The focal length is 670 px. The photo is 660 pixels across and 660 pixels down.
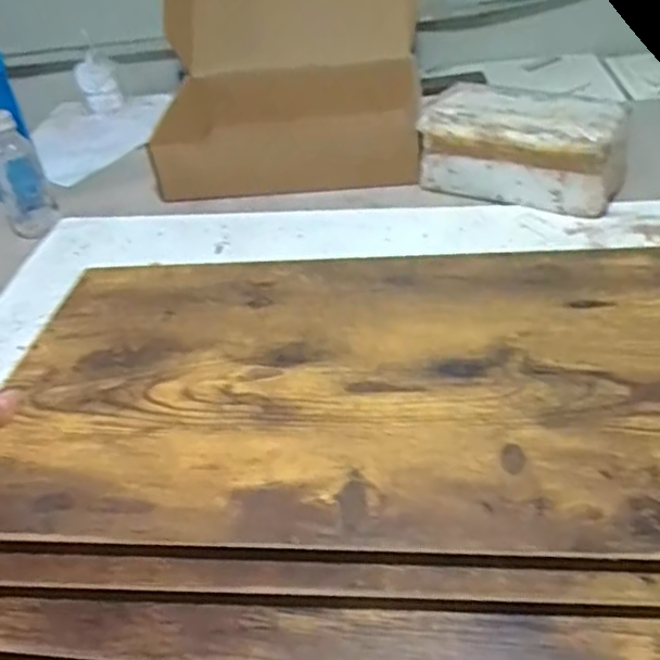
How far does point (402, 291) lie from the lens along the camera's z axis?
0.506 meters

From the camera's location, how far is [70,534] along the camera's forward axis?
1.194 ft

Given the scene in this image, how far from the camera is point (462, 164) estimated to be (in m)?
0.823

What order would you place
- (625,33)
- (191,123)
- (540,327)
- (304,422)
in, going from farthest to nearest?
(625,33)
(191,123)
(540,327)
(304,422)

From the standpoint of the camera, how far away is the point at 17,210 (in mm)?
908

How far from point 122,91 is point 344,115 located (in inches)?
17.03

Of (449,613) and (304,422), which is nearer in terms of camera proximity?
(449,613)

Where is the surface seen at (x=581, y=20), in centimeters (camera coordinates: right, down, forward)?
(46.3, -57.1, 124.3)

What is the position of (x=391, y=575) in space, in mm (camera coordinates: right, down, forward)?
(30, 122, 335)

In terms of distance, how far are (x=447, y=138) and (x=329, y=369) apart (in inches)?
18.66

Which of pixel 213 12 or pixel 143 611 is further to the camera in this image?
pixel 213 12

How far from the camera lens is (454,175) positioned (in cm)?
83.5

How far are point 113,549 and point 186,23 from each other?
2.913 ft

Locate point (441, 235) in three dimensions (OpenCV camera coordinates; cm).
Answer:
(13.1, -11.2, 79.6)

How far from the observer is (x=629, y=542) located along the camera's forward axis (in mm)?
324

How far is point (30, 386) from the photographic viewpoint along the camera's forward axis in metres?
0.466

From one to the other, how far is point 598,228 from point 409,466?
508 millimetres

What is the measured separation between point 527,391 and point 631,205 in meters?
0.482

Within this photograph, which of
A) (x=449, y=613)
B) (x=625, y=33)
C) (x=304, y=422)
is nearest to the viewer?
(x=449, y=613)

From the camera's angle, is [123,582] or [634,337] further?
[634,337]

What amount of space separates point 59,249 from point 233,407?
0.525m

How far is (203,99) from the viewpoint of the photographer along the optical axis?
1.011 m

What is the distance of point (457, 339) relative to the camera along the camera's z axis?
458 mm
